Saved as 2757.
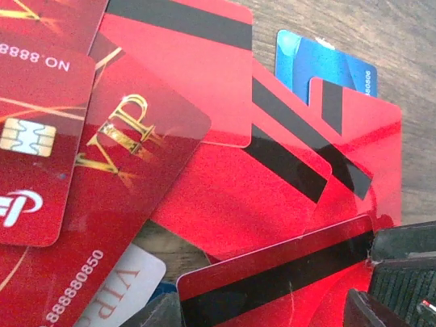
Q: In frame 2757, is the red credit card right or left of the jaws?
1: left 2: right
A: 1
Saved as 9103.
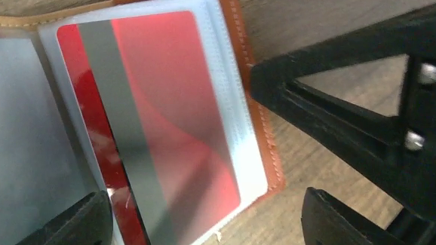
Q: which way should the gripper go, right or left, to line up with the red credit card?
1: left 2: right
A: 1
